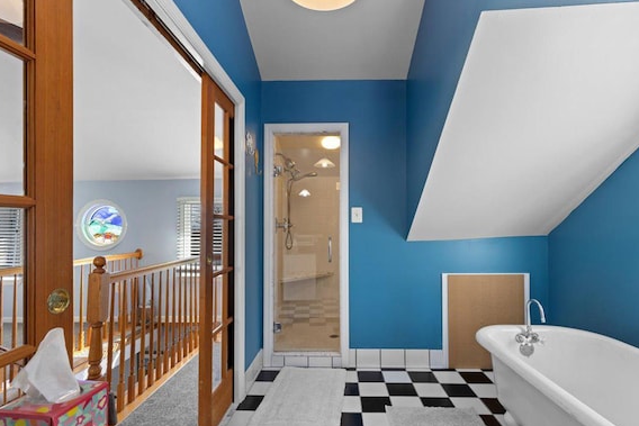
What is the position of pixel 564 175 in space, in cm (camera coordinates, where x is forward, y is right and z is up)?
(215, 153, 23)

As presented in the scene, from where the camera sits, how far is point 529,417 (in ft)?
4.94

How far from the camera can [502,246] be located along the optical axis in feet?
9.23

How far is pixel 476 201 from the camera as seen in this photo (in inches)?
93.9

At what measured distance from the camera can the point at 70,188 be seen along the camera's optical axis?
912 mm

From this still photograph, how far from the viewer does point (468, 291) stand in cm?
281

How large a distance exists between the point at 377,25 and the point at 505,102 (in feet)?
3.94

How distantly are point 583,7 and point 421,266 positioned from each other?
196cm

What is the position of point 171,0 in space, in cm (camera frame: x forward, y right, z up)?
(136, -56, 81)

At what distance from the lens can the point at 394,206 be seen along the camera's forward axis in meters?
2.90

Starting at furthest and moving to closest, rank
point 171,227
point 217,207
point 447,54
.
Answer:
point 171,227, point 217,207, point 447,54

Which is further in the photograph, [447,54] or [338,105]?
[338,105]

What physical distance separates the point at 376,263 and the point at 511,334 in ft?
3.78

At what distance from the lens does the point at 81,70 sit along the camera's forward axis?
286 centimetres

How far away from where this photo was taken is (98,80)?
301 cm

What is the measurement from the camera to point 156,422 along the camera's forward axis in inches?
90.2

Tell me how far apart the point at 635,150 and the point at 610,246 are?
23.1 inches

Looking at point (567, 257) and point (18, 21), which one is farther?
point (567, 257)

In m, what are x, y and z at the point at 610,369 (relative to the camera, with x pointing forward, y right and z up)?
(1.69, 1.45, -0.78)

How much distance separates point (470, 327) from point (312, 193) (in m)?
1.72

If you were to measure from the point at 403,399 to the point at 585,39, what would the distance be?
2.17m

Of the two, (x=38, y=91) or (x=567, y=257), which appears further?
(x=567, y=257)

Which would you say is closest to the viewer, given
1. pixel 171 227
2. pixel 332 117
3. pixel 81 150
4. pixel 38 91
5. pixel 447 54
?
pixel 38 91
